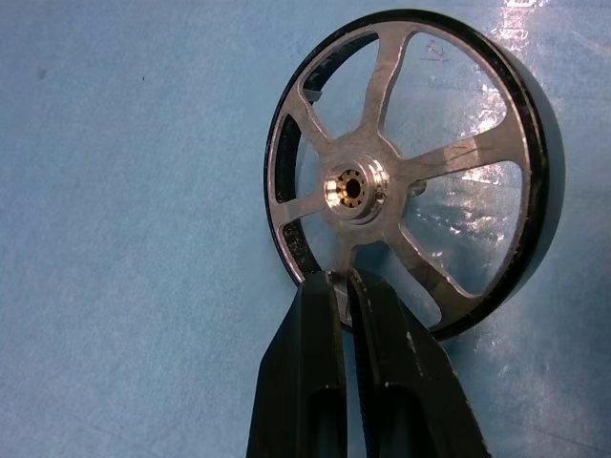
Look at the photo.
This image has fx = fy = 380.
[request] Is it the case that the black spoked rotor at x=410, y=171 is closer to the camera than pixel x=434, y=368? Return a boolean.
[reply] False
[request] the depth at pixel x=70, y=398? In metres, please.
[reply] About 0.155 metres.
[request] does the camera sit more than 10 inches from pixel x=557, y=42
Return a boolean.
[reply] False
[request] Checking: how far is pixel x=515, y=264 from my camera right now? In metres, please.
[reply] About 0.079 metres.
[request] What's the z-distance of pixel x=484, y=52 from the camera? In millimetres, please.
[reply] About 79 millimetres.
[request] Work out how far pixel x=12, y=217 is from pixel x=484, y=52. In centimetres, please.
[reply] About 22.1 centimetres.
